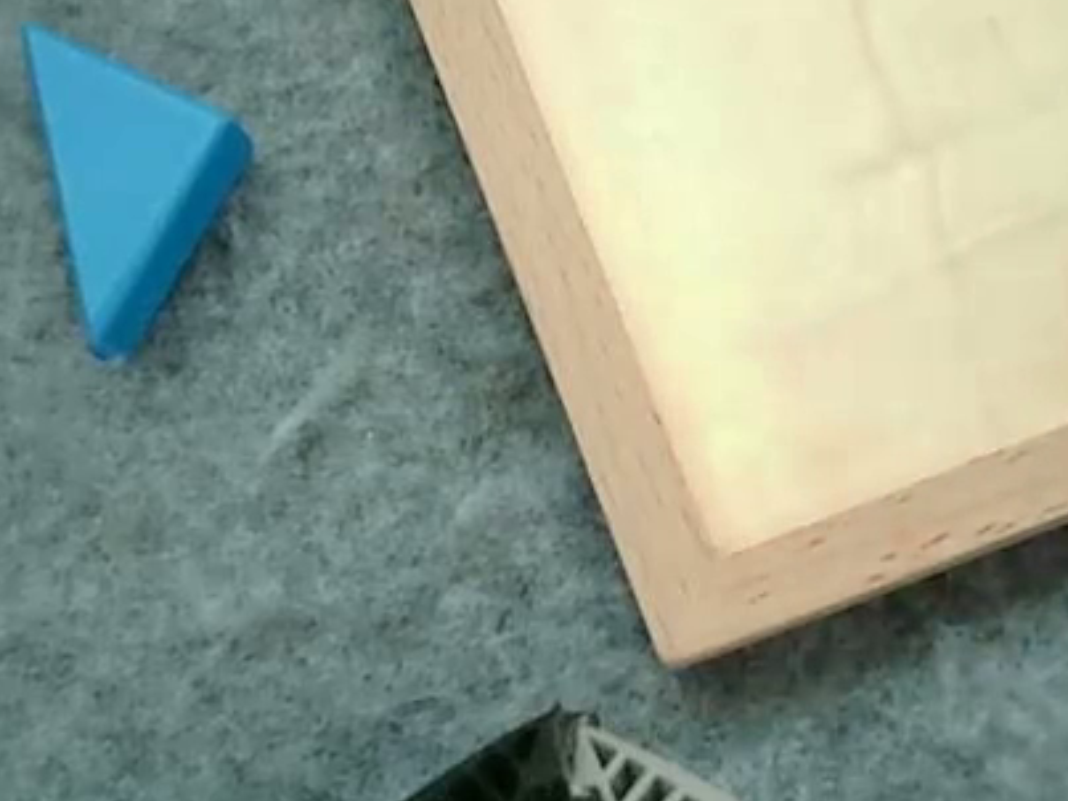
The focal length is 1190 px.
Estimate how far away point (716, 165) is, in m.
0.145
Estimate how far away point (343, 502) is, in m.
0.148
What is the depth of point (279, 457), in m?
0.150
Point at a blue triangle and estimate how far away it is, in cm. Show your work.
Position in the image: (136, 173)
Edge pixels: (57, 195), (249, 156)
Apparent size = sqrt((249 - 57)**2 + (195 - 156)**2) = 196 px
True size ~ 2.4 cm
Distance = focal length * true size / apparent size = 1190 * 2.4 / 196 = 14.6 cm
